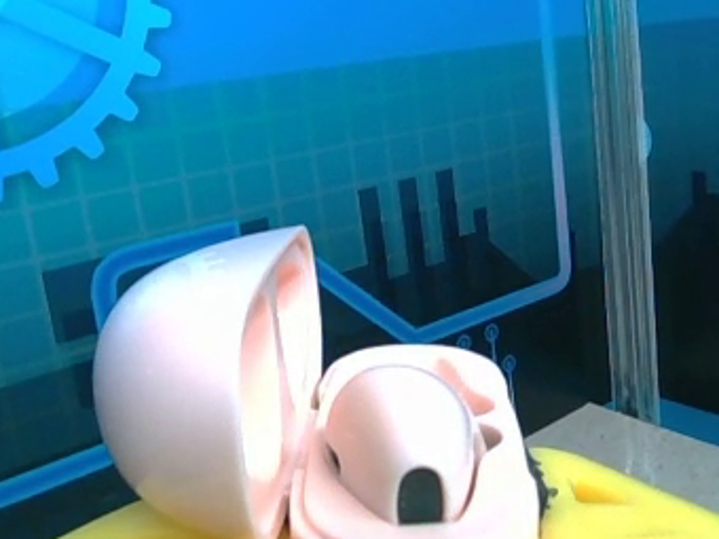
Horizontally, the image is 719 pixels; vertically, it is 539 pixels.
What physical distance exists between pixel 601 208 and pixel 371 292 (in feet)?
1.009

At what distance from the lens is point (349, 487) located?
7.0cm

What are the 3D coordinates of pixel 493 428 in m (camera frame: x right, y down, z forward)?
(0.013, 0.015, 0.079)

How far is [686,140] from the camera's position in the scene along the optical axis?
0.809 metres

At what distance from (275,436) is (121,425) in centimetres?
1.3

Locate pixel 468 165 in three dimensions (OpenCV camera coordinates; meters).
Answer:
(0.104, -0.099, 0.773)

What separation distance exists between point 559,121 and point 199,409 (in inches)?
32.04

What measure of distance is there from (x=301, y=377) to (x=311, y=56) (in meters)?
0.609

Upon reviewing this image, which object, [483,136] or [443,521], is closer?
[443,521]

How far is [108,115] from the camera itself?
582 millimetres

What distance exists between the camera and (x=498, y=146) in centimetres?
79.0

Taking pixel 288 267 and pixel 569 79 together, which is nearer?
pixel 288 267

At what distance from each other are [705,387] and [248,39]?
59.9 centimetres

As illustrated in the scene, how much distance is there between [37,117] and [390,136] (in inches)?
11.52

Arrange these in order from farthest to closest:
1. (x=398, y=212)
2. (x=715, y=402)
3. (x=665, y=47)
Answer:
(x=715, y=402) > (x=665, y=47) > (x=398, y=212)

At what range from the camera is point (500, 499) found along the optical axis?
0.068m

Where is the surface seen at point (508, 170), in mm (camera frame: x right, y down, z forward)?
(147, -98, 802)

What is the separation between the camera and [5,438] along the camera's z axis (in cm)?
57.5

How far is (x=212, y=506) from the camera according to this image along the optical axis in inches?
2.63

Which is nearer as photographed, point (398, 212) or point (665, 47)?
point (398, 212)

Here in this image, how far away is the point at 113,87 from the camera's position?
580 millimetres

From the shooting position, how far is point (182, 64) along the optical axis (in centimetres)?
60.5

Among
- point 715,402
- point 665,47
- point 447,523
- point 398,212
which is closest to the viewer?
point 447,523
